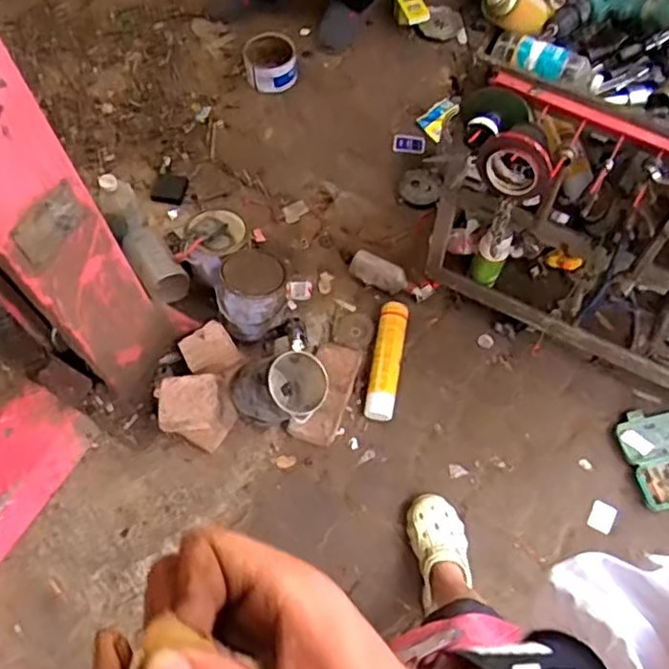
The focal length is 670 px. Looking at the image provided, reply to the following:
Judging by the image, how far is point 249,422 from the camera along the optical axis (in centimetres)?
151.4

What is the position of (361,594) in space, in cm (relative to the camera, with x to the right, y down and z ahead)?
(5.6, 53.3, 136.4)

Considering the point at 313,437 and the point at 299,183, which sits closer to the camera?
the point at 313,437

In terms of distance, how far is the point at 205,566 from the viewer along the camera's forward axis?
9.26 inches

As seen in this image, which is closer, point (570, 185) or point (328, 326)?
point (570, 185)

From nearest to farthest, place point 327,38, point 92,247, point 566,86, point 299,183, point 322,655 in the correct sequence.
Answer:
point 322,655
point 566,86
point 92,247
point 299,183
point 327,38

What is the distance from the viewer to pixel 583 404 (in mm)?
1575

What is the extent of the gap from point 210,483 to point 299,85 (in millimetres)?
1162

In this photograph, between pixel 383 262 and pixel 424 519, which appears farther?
pixel 383 262

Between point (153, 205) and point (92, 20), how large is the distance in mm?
739

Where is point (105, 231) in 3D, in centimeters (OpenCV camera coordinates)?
(-40.5, -18.2, 118.0)

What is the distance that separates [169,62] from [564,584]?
6.563 feet

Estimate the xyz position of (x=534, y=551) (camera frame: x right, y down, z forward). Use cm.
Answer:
(42.7, 46.4, 142.1)

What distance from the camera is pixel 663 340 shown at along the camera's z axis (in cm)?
144.4

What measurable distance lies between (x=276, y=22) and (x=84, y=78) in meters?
0.599

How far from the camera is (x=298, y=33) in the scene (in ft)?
6.623

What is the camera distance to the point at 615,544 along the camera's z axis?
1.402 meters

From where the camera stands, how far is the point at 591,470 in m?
1.484

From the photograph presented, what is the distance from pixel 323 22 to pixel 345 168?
528 mm

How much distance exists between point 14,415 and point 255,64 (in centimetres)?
117.5

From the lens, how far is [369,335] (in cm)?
162.5

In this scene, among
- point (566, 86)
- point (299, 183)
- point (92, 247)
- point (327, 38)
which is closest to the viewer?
point (566, 86)

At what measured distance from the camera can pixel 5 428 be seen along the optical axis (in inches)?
58.66
